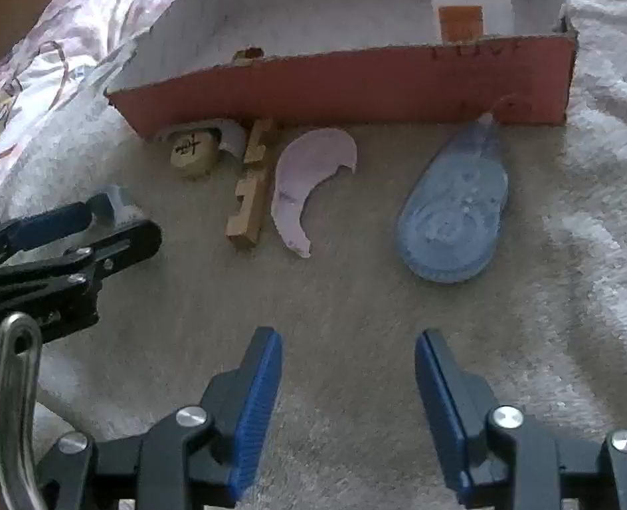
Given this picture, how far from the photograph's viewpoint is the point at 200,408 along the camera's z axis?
0.270 ft

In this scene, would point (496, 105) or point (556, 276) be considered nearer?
point (556, 276)

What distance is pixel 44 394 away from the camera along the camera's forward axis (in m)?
0.187

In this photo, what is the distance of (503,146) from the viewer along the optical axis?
0.169m

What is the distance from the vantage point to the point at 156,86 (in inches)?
8.40

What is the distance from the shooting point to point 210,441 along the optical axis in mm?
77

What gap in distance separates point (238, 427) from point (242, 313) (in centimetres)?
9.6

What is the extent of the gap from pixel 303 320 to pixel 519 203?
0.102 metres

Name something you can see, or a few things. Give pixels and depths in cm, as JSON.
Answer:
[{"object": "blue oval tape dispenser", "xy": [455, 219], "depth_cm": 14.9}]

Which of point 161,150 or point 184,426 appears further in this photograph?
point 161,150

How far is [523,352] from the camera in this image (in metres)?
0.127

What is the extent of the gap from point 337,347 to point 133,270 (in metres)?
0.125

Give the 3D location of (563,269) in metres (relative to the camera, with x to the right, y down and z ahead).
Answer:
(0.095, 0.007, 0.134)

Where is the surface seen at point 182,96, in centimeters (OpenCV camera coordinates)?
(-7.7, -9.0, 21.5)

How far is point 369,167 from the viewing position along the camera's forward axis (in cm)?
18.8

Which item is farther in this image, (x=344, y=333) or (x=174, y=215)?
(x=174, y=215)

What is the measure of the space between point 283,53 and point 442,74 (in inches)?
5.71

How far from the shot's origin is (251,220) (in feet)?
0.610
